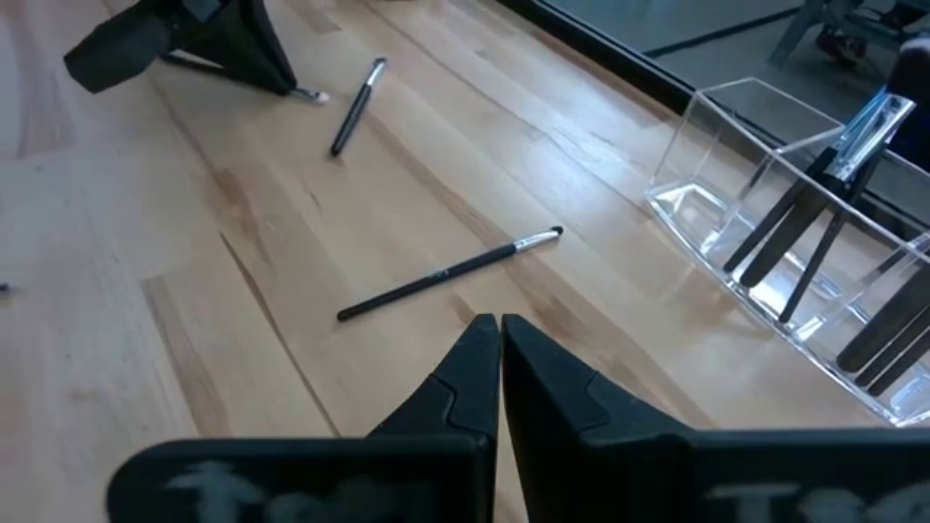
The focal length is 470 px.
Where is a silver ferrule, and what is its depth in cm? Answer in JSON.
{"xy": [874, 125], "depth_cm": 23.7}
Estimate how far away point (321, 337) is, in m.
0.222
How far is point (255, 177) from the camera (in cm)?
28.9
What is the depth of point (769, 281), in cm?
27.2
